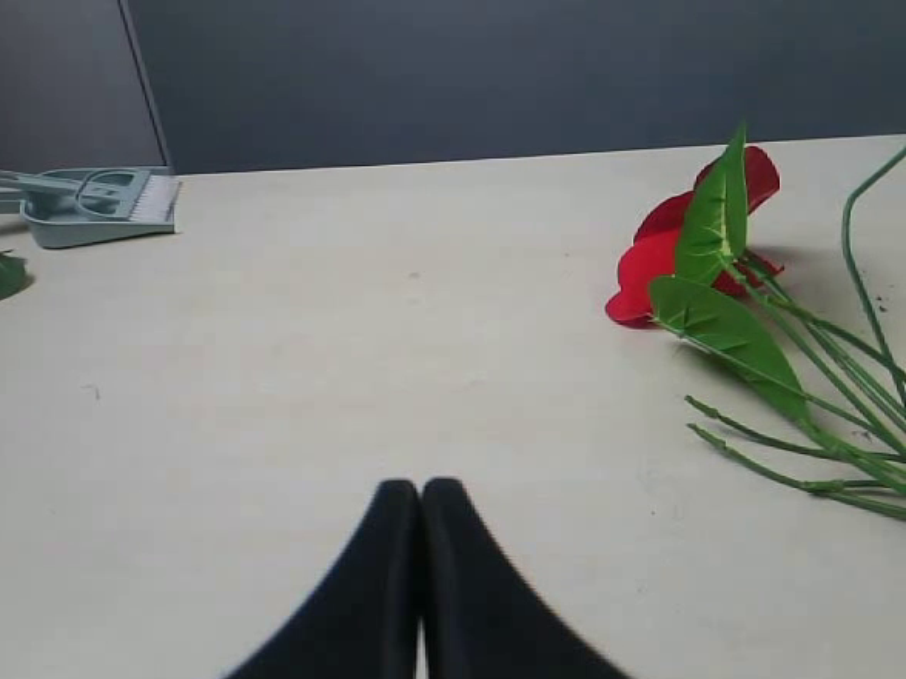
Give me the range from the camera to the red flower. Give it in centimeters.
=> The red flower is at a depth of 44.0 centimeters.
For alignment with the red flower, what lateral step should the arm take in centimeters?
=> The lateral offset of the red flower from the gripper fingertips is 13.6 centimeters right.
